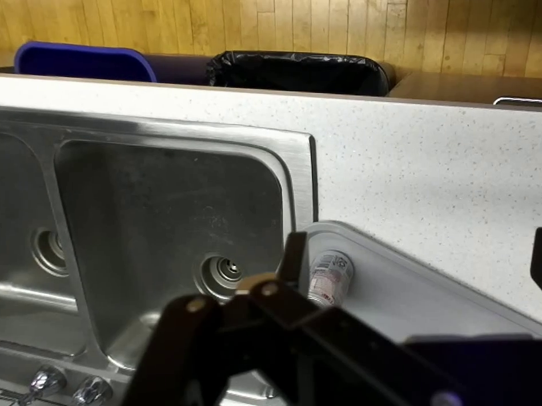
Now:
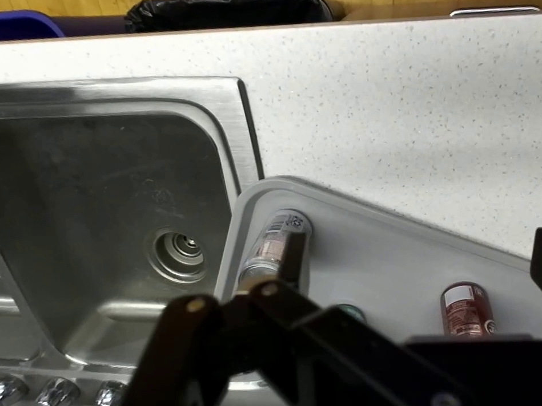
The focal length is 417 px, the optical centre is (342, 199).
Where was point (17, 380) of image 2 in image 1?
[59, 373]
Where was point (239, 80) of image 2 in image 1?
[311, 136]
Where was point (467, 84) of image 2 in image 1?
[507, 163]
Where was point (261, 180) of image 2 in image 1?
[315, 222]
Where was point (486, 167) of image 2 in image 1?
[516, 236]
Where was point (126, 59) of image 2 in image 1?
[220, 108]
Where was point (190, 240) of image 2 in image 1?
[232, 266]
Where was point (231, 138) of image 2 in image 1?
[295, 183]
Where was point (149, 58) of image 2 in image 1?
[240, 110]
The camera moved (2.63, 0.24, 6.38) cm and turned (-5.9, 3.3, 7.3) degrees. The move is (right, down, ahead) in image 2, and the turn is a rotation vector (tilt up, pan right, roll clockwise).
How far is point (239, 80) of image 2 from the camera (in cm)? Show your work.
Match in image 1: (311, 136)
Lens distortion: small
With the camera's turn undone = (311, 136) rotated by (5.9, -3.3, -7.3) degrees = (275, 97)
Parallax in x = 275 - 239 = 36 px
Pixels from centre = 275 - 342 = -67 px
Depth = (focal length * move right - pixels from centre * move ahead) / parallax = (417 * 2.63 - (-67) * 6.38) / 36 = (1096.71 - (-427.46)) / 36 = 1524.17 / 36 = 42.3 cm
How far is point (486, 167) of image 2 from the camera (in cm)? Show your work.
Match in image 1: (516, 236)
Lens distortion: small
With the camera's turn undone = (516, 236) rotated by (5.9, -3.3, -7.3) degrees = (489, 172)
Parallax in y = 172 - 167 = 5 px, too small to triangulate
Estimated depth ~ 43.4 cm
